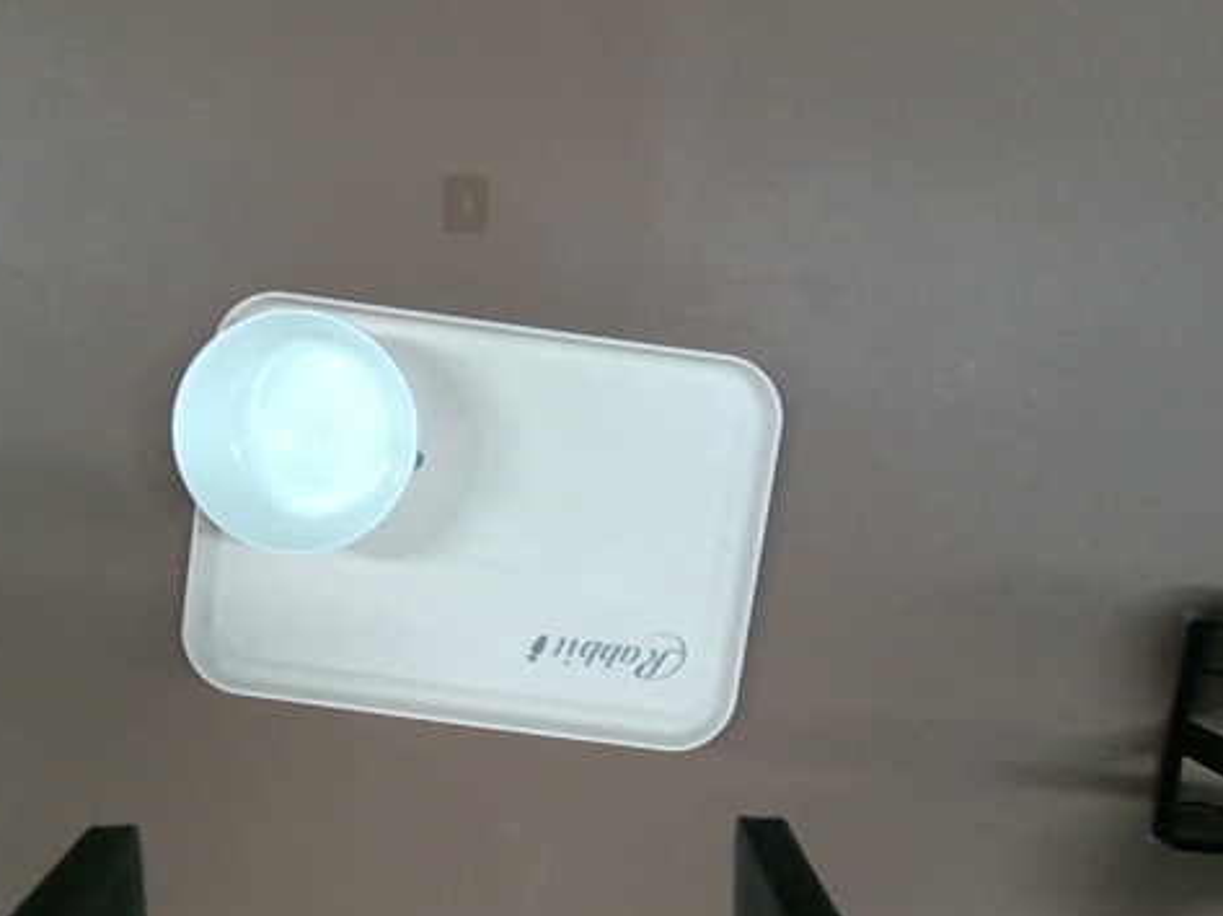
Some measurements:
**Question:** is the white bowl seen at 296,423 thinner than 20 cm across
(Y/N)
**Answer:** Y.

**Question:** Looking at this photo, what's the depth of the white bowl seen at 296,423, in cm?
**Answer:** I'd say 52.8 cm.

